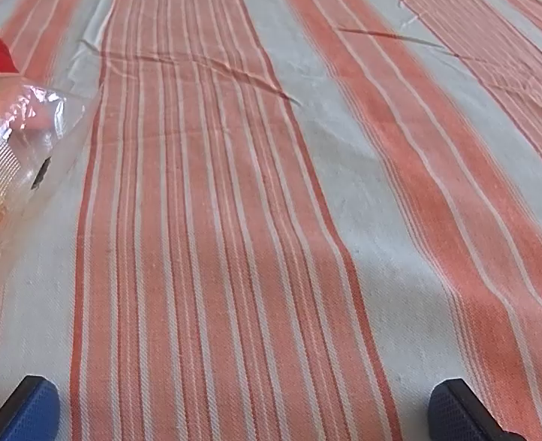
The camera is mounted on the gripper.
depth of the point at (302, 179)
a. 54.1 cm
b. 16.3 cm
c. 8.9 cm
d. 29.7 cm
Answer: b
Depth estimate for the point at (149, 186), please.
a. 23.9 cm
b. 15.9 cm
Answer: b
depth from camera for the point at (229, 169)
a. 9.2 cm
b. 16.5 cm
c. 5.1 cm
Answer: b
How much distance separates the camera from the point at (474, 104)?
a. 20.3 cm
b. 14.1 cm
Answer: a
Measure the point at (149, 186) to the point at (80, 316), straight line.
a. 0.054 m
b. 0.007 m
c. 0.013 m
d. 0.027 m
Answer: a
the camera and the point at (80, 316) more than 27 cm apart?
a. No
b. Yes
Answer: a
